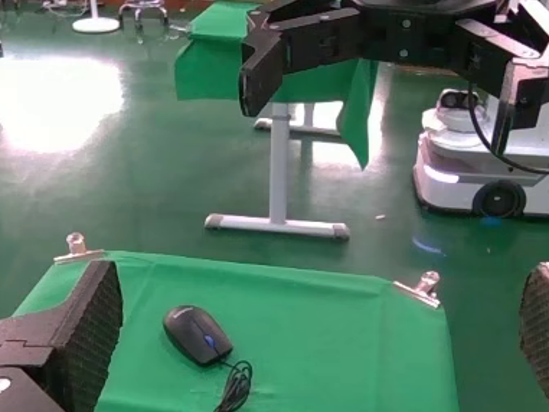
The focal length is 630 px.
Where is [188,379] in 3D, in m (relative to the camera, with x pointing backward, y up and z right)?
(-0.738, -0.208, -0.103)

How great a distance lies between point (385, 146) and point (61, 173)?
4.864 ft

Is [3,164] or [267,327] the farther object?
[3,164]

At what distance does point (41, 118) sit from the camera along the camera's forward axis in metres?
3.209

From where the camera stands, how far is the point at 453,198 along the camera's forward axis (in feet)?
7.966

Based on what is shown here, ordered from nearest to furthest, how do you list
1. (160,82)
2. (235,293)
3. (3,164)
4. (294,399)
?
(294,399) < (235,293) < (3,164) < (160,82)

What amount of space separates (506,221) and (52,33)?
3.455 meters

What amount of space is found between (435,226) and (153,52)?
254.7cm

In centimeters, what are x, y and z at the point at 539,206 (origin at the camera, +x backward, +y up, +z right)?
(-239.6, -0.4, 102.0)

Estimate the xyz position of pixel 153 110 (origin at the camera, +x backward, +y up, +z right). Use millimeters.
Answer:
(-3355, 500, -636)

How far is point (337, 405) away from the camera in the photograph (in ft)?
2.344

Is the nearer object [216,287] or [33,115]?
[216,287]

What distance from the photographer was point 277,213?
227.1 centimetres

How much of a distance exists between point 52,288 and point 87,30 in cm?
407.2

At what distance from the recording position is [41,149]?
290.6 centimetres

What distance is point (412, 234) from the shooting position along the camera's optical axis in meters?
2.346

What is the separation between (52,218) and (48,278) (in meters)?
1.586

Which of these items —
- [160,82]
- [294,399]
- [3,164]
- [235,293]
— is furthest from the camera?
[160,82]

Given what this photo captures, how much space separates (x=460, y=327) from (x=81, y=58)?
3.113m

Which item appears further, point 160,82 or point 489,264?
point 160,82

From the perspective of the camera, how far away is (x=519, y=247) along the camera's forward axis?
229.7cm

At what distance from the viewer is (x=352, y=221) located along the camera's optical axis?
2416 mm

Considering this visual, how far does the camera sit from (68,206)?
2.474 metres
